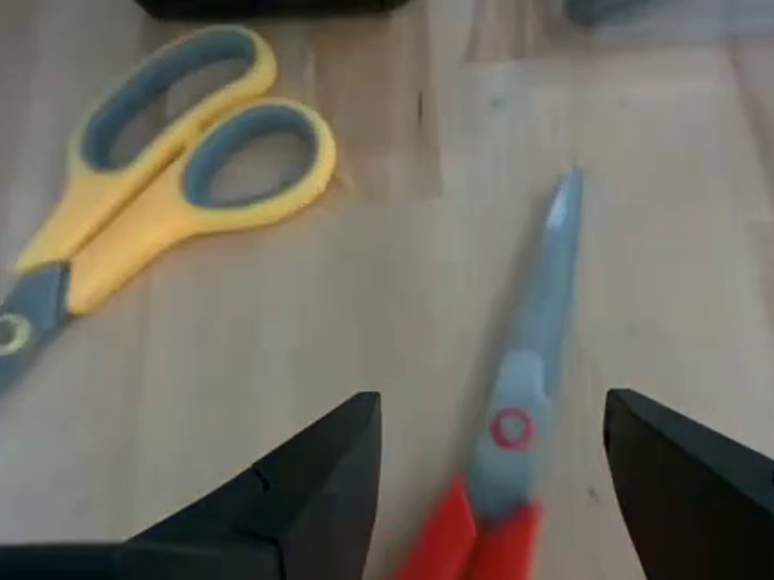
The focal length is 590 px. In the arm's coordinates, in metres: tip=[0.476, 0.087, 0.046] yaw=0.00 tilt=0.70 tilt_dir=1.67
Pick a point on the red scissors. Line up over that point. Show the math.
Red scissors: at (479, 535)
Going straight down, the gripper lands at: (504, 450)
Error right in the image ~ -0.007 m
Error up in the image ~ -0.021 m
Image right, in the arm's axes = (cos(yaw), sin(yaw)) = (cos(0.00), sin(0.00)) = (1.000, 0.000)
Image up, in the arm's axes = (-sin(yaw), cos(yaw)) = (0.000, 1.000)
Move = error right * image right + error up * image up = -0.007 * (1.000, 0.000) + (-0.021) * (0.000, 1.000) = (-0.007, -0.021) m
Goal = tip + move = (0.476, 0.087) + (-0.007, -0.021) = (0.469, 0.066) m
Length of the move = sqrt((-0.007)**2 + (-0.021)**2) = 0.022 m
Lined up already (within 0.02 m)? 0.022 >= 0.02, so no
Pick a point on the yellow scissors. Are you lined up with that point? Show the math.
Yellow scissors: at (140, 205)
Going straight down, the gripper lands at: (504, 450)
Error right in the image ~ -0.104 m
Error up in the image ~ 0.068 m
Image right, in the arm's axes = (cos(yaw), sin(yaw)) = (cos(0.00), sin(0.00)) = (1.000, 0.000)
Image up, in the arm's axes = (-sin(yaw), cos(yaw)) = (0.000, 1.000)
Move = error right * image right + error up * image up = -0.104 * (1.000, 0.000) + 0.068 * (0.000, 1.000) = (-0.104, 0.068) m
Goal = tip + move = (0.476, 0.087) + (-0.104, 0.068) = (0.372, 0.155) m
Length of the move = sqrt((-0.104)**2 + 0.068**2) = 0.124 m
Lined up (within 0.02 m)? 0.124 >= 0.02, so no
